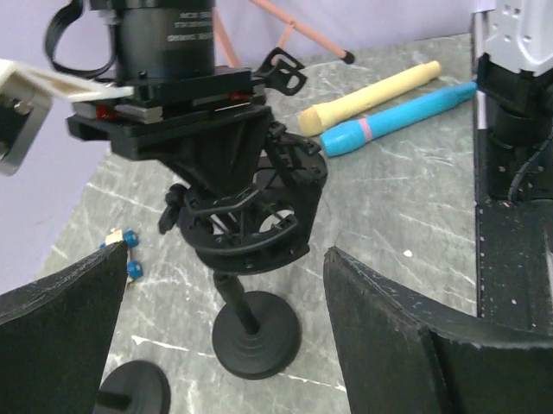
What is the Euclidean distance between pixel (384, 314) and pixel (338, 235)?
A: 957 mm
B: 436 mm
B
Depth of pixel (366, 38) from the viewer?
A: 754 mm
B: 403 mm
A
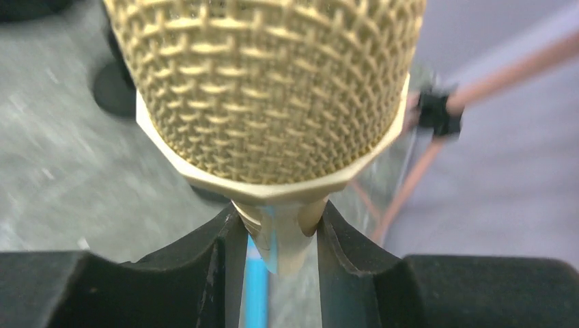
What is the Euclidean distance between pixel (333, 219) and pixel (491, 94)?
A: 162 mm
B: 243 mm
B
Depth of pixel (379, 195) from the viewer?
A: 1167 mm
B: 568 mm
B
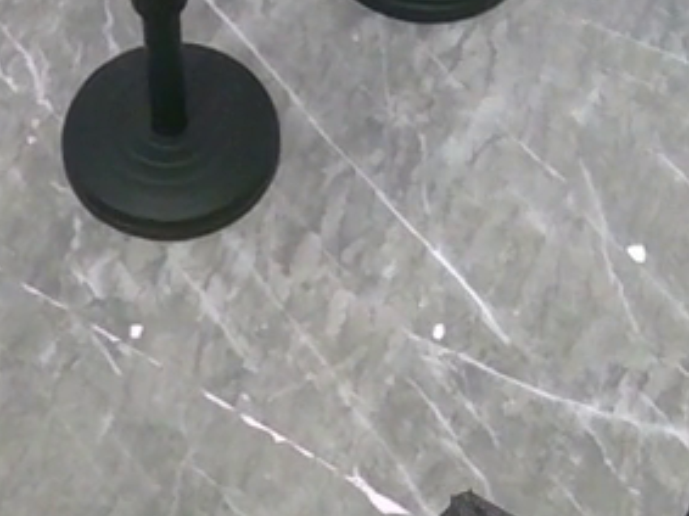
What is the Euclidean distance between pixel (79, 149) and pixel (502, 400)?
A: 50 mm
B: 238 mm
C: 520 mm
D: 109 mm
B
Depth of pixel (510, 315) from the viewer?
A: 518 mm
B: 1106 mm
C: 2360 mm
A
